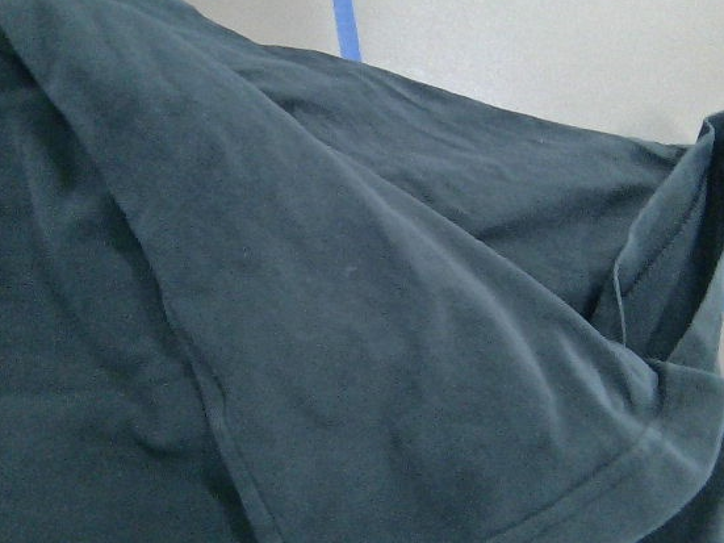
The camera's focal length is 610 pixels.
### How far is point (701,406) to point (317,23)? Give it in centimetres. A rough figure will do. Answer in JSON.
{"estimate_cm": 25}

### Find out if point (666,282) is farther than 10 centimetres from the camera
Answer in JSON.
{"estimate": true}

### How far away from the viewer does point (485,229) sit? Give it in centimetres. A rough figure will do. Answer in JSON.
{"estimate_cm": 26}

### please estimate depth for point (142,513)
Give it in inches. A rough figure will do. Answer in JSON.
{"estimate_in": 8}

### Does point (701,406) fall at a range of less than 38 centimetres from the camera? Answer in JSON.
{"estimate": true}

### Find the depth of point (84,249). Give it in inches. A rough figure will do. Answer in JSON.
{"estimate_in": 9}

